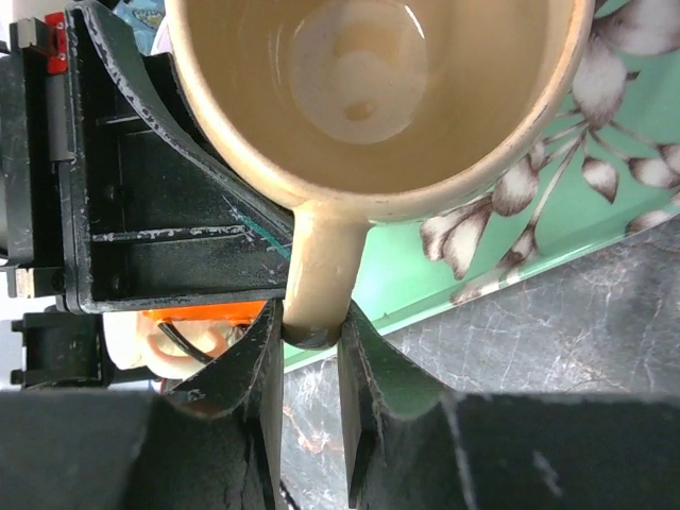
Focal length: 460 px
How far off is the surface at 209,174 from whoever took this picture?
Around 0.143 meters.

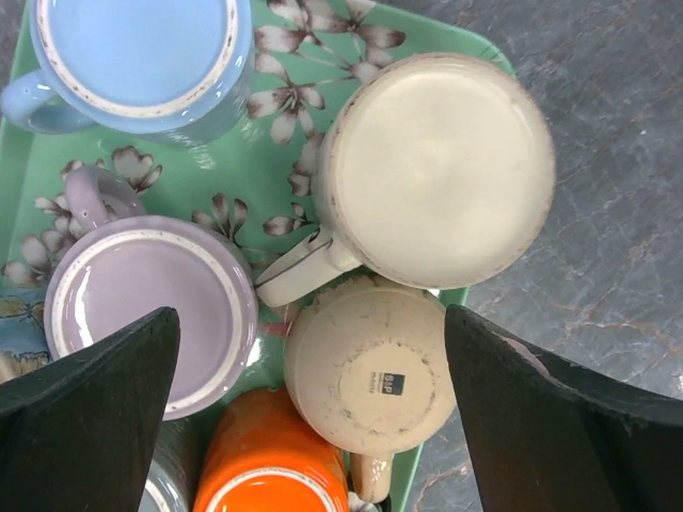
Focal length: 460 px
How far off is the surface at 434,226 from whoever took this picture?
Around 0.202 meters.

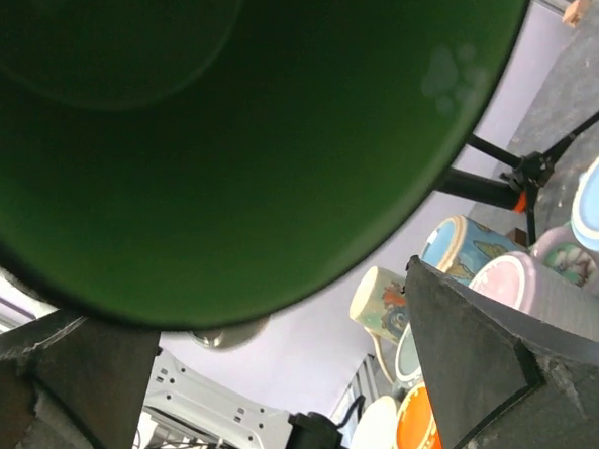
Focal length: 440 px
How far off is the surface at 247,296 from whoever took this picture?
Around 0.093 meters.

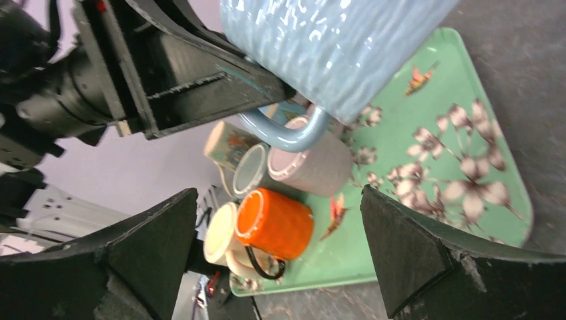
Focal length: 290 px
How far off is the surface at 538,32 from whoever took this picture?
Around 0.286 meters.

